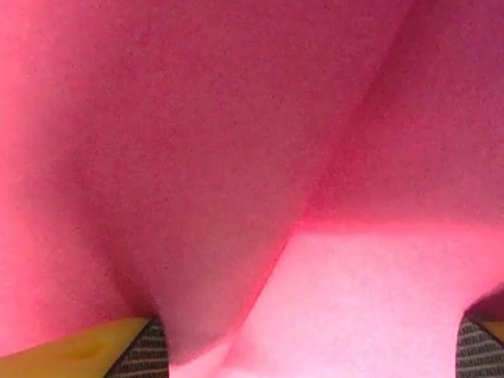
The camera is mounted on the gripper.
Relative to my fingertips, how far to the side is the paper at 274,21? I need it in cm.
0.5cm left
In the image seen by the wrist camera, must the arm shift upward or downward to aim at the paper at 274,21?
Up
